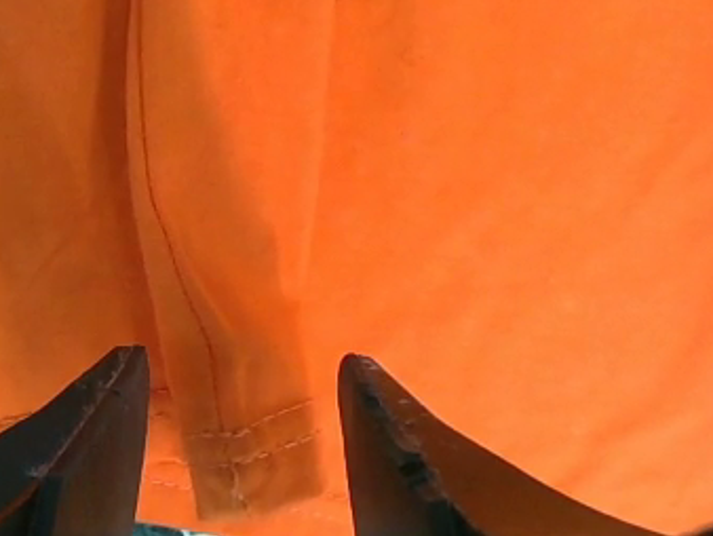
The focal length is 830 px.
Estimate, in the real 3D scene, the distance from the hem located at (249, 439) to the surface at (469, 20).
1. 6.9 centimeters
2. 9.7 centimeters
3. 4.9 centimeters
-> 2.
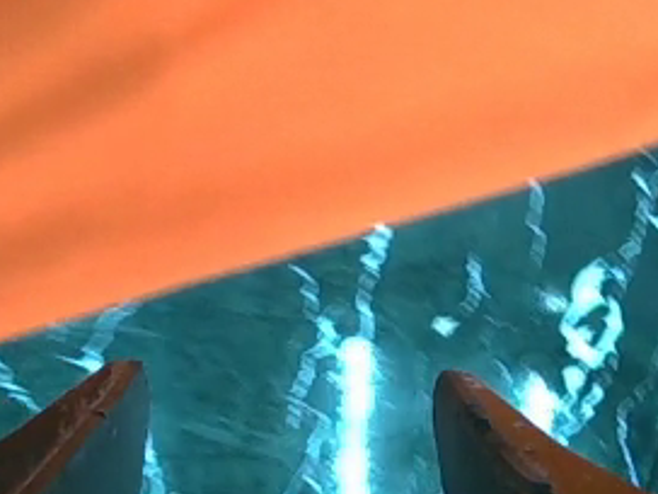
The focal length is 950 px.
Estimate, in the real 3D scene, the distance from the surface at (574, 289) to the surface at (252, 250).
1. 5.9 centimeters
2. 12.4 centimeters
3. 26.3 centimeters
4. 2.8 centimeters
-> 2.
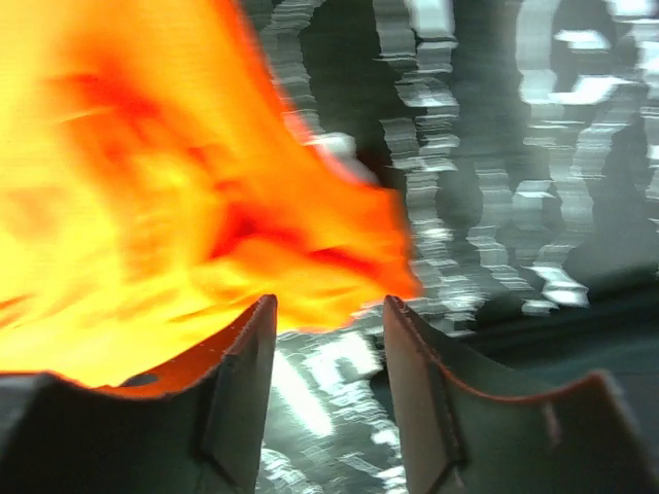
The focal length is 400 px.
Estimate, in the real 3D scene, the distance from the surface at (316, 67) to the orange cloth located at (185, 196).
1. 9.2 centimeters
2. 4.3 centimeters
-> 1.
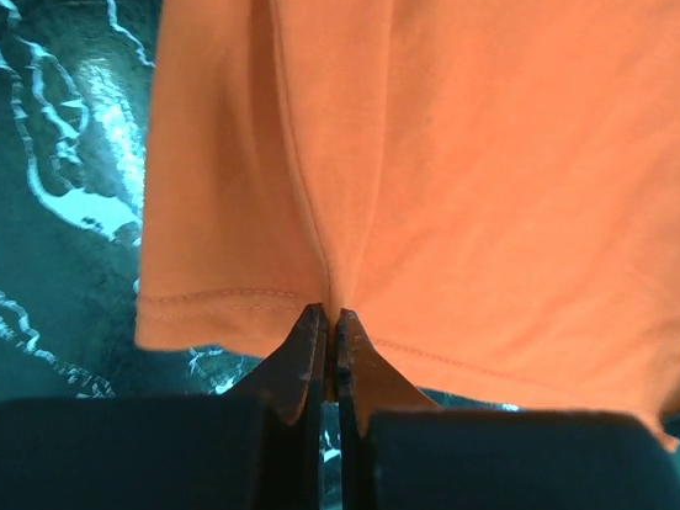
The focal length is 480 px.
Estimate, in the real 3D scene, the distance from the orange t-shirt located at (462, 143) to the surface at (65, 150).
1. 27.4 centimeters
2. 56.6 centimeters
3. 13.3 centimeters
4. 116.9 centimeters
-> 3.
